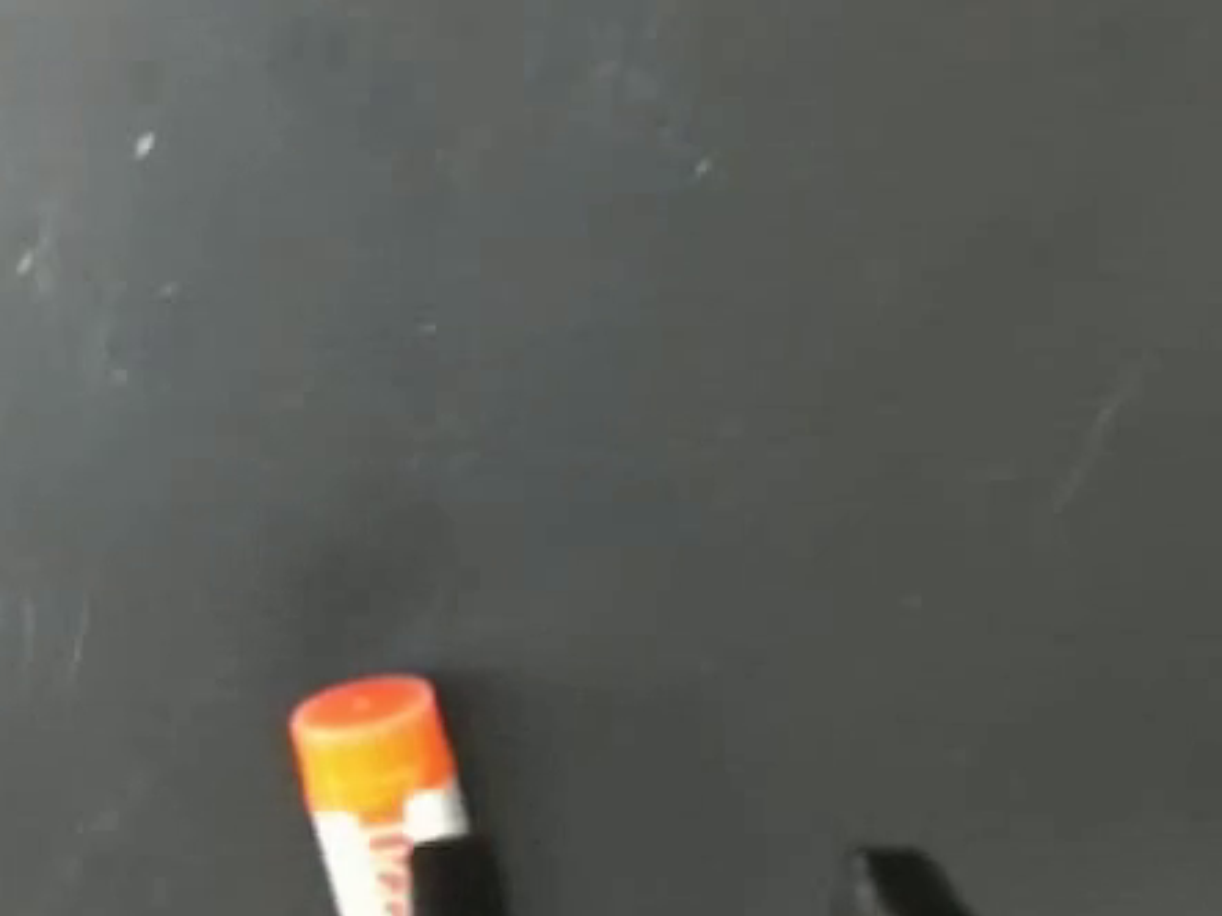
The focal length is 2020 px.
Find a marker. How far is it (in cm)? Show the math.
Position in the image: (373, 787)
Edge pixels: (321, 857), (464, 816)
Size in pixels = sqrt((464 - 321)**2 + (857 - 816)**2) = 149 px
Physical size ~ 1.7 cm
Distance = focal length * physical size / size in pixels = 2020 * 1.7 / 149 = 23.0 cm
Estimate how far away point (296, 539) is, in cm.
22.7
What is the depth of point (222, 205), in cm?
21.4
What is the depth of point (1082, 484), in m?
0.214
